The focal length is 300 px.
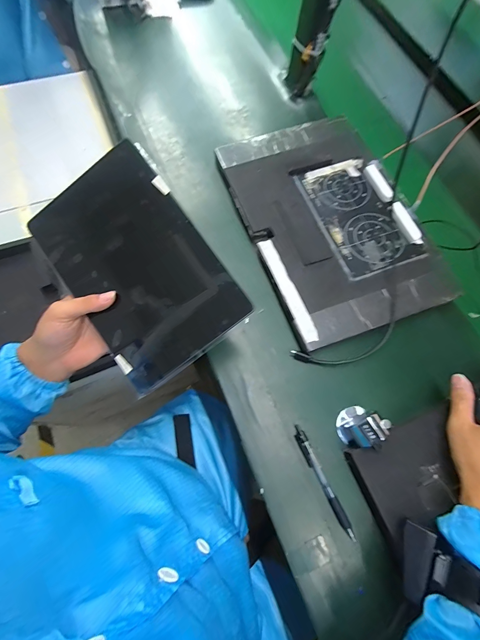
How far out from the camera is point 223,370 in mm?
409

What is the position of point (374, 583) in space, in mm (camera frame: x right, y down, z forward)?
(152, 298, 334)

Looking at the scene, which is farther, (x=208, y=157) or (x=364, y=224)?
(x=208, y=157)

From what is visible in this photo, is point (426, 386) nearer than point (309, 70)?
Yes

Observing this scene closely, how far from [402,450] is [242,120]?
2.051ft

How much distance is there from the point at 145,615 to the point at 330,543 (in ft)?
0.738

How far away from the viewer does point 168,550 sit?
1.023ft

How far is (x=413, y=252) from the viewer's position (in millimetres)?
452

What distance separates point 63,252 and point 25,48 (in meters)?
0.976

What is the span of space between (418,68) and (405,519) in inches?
53.87

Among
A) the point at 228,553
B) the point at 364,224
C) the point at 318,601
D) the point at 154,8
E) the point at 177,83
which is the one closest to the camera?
the point at 318,601

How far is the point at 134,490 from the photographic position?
35.9 cm

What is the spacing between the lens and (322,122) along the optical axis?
21.63 inches

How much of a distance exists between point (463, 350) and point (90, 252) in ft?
1.720

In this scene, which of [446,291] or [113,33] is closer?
[446,291]

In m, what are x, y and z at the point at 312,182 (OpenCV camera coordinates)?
(0.120, -0.229, 0.495)

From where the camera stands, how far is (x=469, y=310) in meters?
0.468

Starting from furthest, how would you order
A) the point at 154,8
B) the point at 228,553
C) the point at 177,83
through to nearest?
the point at 154,8 → the point at 177,83 → the point at 228,553

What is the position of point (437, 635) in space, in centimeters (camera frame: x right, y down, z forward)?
(17.6, 28.1, 26.3)

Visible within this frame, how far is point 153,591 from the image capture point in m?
0.245

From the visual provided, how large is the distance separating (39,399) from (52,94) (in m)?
0.806

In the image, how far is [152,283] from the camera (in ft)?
1.117

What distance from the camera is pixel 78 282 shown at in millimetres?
347
